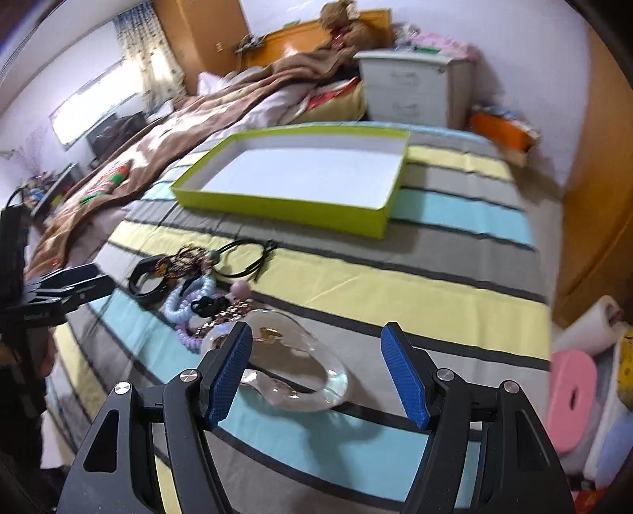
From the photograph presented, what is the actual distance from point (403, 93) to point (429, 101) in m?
0.114

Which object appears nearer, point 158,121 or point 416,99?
point 416,99

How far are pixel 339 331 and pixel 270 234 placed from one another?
0.376ft

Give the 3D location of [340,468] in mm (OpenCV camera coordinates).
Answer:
(14, 114, 101)

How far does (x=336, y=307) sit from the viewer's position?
16.5 centimetres

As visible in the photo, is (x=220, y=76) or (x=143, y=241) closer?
(x=143, y=241)

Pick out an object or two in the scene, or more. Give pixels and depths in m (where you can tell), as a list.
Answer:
- pink stool (573, 395)
- empty lime-green box (285, 208): 0.207 m

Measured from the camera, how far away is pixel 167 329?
0.594ft

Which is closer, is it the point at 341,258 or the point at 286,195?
the point at 341,258

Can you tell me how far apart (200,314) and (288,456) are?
0.374 feet

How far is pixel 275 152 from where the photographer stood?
1.066ft

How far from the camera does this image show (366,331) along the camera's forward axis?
5.91 inches

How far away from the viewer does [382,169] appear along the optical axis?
0.249 meters

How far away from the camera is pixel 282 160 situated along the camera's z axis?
304 millimetres

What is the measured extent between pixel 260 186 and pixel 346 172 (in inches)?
4.00

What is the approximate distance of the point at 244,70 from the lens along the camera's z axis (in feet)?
5.292

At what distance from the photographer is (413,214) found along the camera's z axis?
202 mm

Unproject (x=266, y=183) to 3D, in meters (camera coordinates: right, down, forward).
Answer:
(-0.058, -0.098, 0.275)
